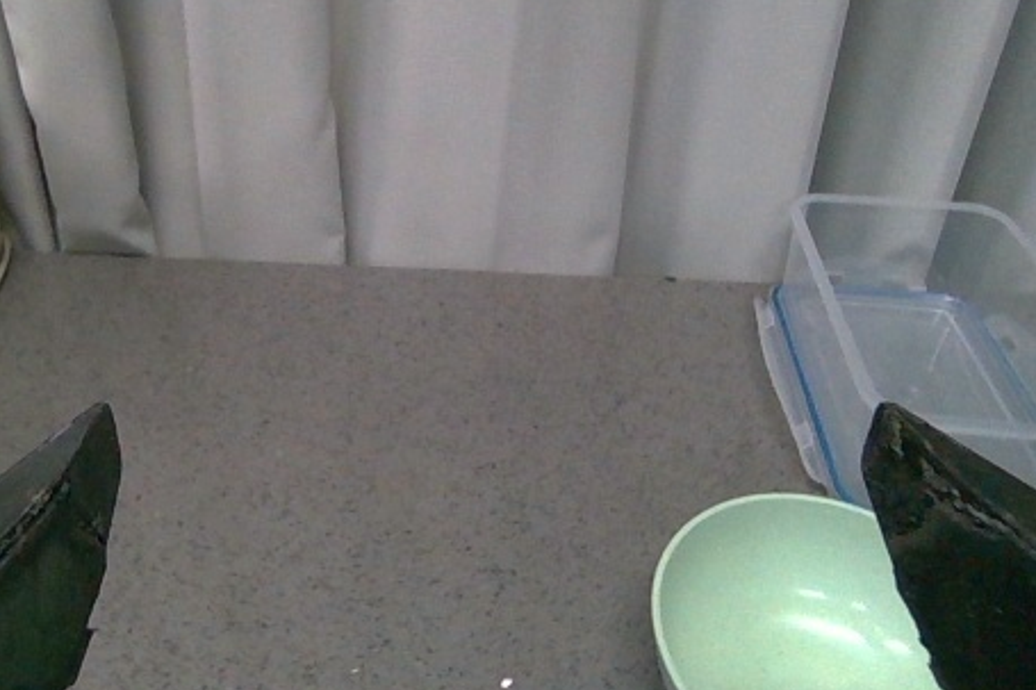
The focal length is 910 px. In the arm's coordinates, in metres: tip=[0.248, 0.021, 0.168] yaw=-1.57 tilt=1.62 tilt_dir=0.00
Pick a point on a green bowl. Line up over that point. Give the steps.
Green bowl: pixel (798, 634)
Going straight down, the gripper lands: below the picture
Gap right in the picture ≈ 0.156 m
Gap up in the picture ≈ 0.185 m
Picture right, in the arm's axes = (cos(yaw), sin(yaw)) = (cos(-1.57), sin(-1.57)) = (0.001, -1.000)
Picture up, in the arm's axes = (-sin(yaw), cos(yaw)) = (1.000, 0.001)
Move = gap right · picture right + gap up · picture up = 0.156 · (0.001, -1.000) + 0.185 · (1.000, 0.001) = (0.185, -0.156) m
Goal = tip + move = (0.248, 0.021) + (0.185, -0.156) = (0.433, -0.135) m
Length of the move = √(0.185² + (-0.156)²) = 0.242 m
Lined up before the move (within 0.02 m)? 0.242 ≥ 0.02, so no
